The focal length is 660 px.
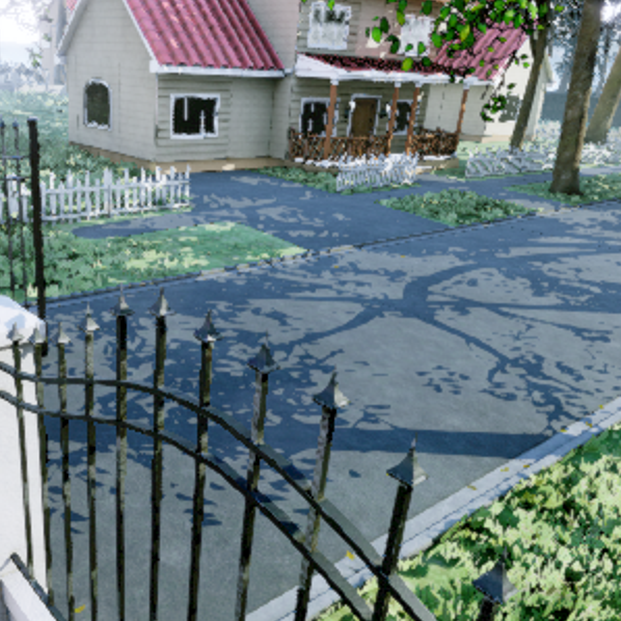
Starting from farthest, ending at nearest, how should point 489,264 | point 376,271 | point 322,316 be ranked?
point 489,264 → point 376,271 → point 322,316

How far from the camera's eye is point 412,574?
541 centimetres

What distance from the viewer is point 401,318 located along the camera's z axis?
36.4ft

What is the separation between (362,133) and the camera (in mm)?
27183

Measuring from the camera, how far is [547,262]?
15.6m

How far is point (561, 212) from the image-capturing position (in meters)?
22.1

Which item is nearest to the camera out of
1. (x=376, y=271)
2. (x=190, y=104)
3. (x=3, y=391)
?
(x=3, y=391)

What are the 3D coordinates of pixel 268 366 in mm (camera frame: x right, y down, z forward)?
(-99, 125, 1462)

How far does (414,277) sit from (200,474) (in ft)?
39.6

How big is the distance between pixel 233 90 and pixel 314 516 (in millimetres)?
23028

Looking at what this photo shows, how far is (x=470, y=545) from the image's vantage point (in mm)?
5877

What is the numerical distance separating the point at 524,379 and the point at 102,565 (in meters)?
6.35

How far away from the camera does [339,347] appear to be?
31.6 feet

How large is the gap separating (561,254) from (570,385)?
7.87m

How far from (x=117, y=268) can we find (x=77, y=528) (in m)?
7.55

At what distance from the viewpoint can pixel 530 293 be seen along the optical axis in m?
13.2

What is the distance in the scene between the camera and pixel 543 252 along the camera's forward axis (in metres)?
16.6

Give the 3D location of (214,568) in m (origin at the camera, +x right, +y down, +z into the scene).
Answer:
(-0.76, 2.03, 5.06)

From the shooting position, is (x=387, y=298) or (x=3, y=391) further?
(x=387, y=298)

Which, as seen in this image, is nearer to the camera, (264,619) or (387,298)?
(264,619)

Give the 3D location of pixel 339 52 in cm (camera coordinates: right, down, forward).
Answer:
(83, -914, 2481)

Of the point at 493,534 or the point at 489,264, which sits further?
the point at 489,264

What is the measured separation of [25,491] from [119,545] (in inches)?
32.9
